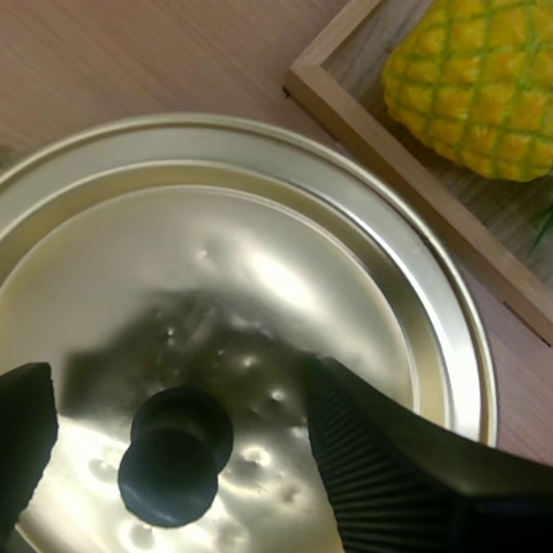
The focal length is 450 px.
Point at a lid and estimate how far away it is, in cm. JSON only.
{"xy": [152, 254], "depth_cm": 12.5}
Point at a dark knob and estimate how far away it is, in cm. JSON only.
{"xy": [175, 457], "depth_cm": 9.6}
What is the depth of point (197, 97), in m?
0.19
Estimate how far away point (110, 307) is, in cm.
12.7
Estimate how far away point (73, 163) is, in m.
0.12
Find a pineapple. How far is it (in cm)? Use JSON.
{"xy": [487, 81], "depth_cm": 12.5}
